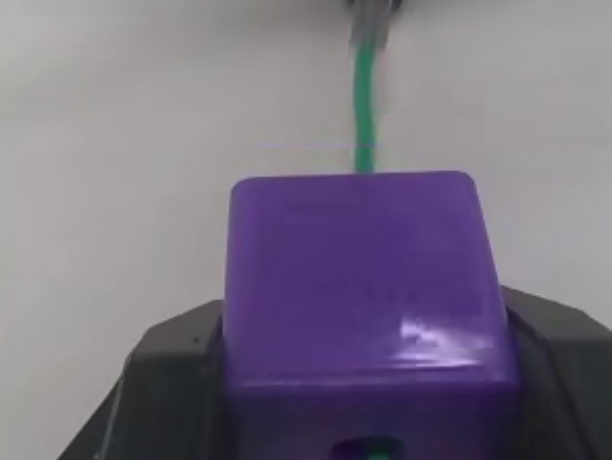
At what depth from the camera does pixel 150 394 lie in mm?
73

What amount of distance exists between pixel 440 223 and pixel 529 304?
0.013 metres

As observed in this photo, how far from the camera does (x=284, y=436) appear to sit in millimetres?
82

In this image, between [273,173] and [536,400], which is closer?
[536,400]

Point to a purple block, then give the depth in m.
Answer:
[357, 279], 0.083 m

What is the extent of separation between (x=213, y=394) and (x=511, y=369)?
2.8cm

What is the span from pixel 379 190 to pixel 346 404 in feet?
0.080

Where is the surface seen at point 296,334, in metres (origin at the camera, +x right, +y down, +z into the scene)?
(-0.001, 0.010, 0.079)

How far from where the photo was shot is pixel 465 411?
79mm

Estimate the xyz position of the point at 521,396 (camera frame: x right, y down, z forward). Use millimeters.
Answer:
(20, 16, 78)

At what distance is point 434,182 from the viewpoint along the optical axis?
3.57 inches

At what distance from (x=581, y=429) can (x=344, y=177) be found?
0.038 m

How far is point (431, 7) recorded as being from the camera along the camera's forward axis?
0.147m

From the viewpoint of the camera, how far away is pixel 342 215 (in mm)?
88

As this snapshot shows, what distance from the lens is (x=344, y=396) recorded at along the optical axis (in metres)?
0.077

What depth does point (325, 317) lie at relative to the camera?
0.264 feet
